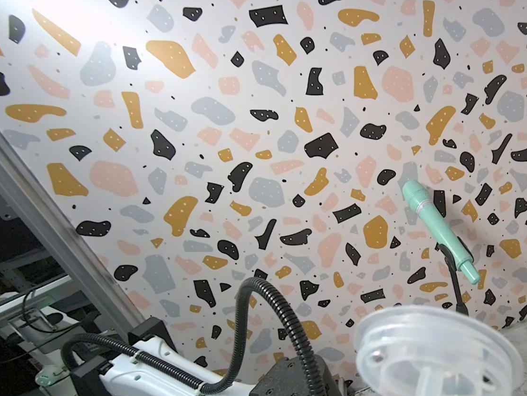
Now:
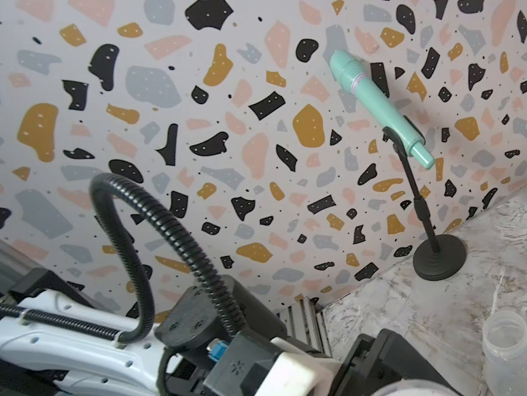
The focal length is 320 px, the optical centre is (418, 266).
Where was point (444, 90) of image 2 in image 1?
[492, 215]
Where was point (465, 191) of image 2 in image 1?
[504, 301]
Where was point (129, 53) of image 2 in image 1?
[258, 169]
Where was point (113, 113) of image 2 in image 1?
[234, 207]
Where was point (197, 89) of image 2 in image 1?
[298, 196]
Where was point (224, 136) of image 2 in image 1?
[308, 232]
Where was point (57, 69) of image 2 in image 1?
[207, 175]
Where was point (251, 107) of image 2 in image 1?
[334, 213]
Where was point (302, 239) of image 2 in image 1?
[350, 323]
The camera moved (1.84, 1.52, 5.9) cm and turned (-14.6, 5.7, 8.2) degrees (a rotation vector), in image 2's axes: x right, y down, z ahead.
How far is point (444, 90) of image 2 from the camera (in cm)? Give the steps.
Match in image 1: (492, 215)
Lens distortion: small, but non-square pixels can throw off triangulation
Estimated depth ≈ 62.3 cm
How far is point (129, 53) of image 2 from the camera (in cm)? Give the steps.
Match in image 1: (258, 169)
Lens distortion: small, but non-square pixels can throw off triangulation
Estimated depth ≈ 43.0 cm
